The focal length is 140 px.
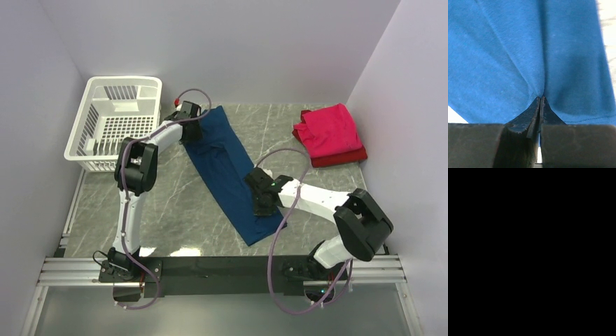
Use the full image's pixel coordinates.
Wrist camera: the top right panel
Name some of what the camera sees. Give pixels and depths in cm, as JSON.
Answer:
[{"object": "blue cloth", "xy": [501, 59], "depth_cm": 14.2}]

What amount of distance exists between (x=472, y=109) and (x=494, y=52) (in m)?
0.084

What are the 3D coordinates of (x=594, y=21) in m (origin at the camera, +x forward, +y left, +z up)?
(0.108, -0.052, 0.052)

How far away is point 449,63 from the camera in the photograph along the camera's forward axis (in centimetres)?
15.3

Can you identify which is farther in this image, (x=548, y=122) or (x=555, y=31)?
(x=555, y=31)

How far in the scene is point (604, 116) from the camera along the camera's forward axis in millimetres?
152

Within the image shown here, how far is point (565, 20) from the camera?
4.44 inches

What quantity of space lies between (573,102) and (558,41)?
69 mm

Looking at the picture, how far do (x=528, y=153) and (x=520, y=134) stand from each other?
24mm

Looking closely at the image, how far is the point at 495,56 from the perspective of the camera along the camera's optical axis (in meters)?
0.142

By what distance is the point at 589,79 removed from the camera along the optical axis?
13.4 cm

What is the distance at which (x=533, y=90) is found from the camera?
151 mm

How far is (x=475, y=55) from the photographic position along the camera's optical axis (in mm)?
145

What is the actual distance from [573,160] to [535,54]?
11.2 centimetres

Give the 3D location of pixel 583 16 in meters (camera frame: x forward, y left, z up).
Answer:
(0.108, -0.043, 0.056)

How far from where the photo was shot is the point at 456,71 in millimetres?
158

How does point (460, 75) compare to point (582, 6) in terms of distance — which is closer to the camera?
point (582, 6)

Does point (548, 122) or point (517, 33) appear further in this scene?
point (517, 33)
